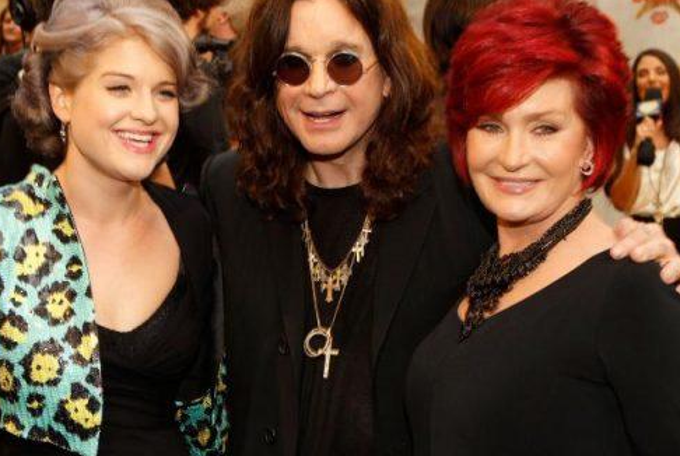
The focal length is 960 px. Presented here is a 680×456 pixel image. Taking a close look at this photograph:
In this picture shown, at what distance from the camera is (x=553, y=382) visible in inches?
67.3

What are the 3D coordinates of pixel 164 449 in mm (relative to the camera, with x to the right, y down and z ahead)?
(-434, 547, 2366)

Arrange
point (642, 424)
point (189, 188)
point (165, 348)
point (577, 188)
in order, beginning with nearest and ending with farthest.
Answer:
point (642, 424)
point (577, 188)
point (165, 348)
point (189, 188)

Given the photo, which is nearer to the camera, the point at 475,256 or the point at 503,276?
the point at 503,276

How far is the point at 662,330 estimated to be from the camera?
5.23 ft

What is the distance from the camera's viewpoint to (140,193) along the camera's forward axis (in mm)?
2516

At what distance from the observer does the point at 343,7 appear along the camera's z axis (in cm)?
237

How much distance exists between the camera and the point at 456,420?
1840 millimetres

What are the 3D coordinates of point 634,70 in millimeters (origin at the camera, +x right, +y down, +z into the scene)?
(1683, -900, 5503)

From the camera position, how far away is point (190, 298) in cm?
244

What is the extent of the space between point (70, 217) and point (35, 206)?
3.4 inches

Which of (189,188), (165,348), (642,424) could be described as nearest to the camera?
(642,424)

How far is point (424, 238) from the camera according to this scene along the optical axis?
2346 mm

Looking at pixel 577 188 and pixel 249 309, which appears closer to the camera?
pixel 577 188

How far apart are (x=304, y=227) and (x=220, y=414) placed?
1.85 ft

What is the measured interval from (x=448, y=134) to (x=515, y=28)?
1.10ft

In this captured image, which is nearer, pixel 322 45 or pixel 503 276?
pixel 503 276

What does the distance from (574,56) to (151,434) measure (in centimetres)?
134

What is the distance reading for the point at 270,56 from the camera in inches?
94.9

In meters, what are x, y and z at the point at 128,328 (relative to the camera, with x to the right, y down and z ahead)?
(-0.51, 0.24, 2.31)

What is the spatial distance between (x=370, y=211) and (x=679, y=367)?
0.97m

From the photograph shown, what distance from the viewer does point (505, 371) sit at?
1787 mm

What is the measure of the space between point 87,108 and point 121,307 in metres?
0.49
